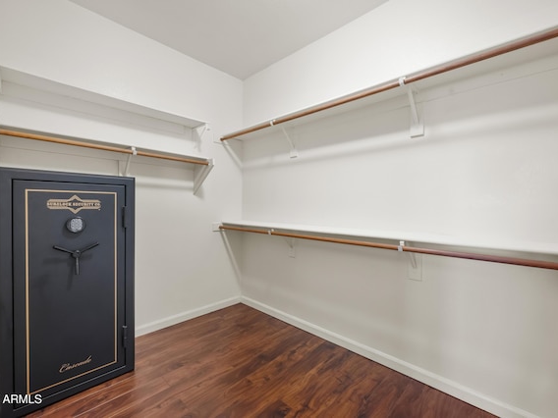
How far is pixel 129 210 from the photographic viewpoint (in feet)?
6.37

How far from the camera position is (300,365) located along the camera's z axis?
6.57 feet

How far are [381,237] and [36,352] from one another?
2.18m

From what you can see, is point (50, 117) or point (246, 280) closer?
point (50, 117)

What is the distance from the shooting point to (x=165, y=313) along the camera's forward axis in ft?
8.64

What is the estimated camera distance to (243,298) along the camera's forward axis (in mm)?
3244

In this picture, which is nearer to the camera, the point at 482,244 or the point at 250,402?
the point at 482,244

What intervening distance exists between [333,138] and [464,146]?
101 cm

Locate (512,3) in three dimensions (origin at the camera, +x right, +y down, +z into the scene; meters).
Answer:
(1.32, -1.16, 1.46)

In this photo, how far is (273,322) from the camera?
2.74 m

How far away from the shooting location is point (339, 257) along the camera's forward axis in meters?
2.31

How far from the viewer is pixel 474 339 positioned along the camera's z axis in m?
1.60

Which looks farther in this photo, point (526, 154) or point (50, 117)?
point (50, 117)

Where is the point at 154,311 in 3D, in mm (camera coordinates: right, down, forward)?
(-1174, 972, 2561)

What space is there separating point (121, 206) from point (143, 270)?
82 cm

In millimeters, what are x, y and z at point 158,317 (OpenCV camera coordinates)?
(-1149, 1039, 2588)

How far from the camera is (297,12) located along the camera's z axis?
211cm

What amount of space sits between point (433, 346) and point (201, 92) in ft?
10.1

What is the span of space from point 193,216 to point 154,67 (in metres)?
1.46

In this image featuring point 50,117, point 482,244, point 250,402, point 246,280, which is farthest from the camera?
point 246,280

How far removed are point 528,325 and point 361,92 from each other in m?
1.70

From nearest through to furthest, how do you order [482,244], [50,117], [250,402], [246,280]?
[482,244] < [250,402] < [50,117] < [246,280]

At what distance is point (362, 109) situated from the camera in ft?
6.97
